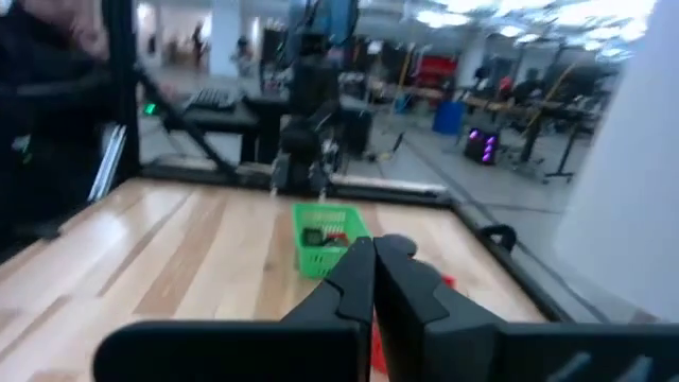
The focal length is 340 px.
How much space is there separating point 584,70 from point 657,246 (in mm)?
5201

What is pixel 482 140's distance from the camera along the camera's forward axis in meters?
4.811

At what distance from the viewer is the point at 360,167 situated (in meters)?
3.845

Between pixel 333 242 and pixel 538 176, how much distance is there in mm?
4946

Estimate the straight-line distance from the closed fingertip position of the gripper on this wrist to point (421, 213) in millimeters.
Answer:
696

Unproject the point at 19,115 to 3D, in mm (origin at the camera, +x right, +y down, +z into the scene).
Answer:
(-650, -158, 693)

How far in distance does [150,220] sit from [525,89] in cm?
506.4

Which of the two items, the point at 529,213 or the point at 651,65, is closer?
the point at 651,65

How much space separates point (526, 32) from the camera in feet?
14.380

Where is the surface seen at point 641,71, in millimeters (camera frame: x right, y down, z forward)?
(209, -84, 237)

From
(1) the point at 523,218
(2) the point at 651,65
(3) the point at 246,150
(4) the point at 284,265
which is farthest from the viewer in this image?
(1) the point at 523,218

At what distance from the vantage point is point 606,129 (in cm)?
26.1

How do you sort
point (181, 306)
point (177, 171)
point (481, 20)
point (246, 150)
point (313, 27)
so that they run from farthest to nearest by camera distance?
point (481, 20), point (246, 150), point (177, 171), point (313, 27), point (181, 306)

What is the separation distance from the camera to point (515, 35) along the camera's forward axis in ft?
14.532

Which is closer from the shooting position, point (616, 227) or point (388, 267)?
point (388, 267)

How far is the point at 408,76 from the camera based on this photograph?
15.662 ft

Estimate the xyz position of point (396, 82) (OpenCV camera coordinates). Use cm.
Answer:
(78.4, -153.9, 478.2)

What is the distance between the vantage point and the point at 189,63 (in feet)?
13.191

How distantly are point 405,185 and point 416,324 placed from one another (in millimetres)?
867

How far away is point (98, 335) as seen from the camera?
352mm

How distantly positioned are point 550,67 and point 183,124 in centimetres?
503.9

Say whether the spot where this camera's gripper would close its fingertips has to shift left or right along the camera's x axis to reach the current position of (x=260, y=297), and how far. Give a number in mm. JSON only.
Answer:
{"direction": "left", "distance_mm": 113}

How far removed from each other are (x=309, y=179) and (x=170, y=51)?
4052 millimetres

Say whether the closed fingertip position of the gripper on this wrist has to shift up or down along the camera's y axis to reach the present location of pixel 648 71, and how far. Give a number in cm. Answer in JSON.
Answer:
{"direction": "up", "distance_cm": 10.1}

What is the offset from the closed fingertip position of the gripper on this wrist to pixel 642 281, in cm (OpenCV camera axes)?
(18.5, 3.9, 11.2)

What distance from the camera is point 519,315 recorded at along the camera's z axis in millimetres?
481

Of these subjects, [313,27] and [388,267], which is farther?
[313,27]
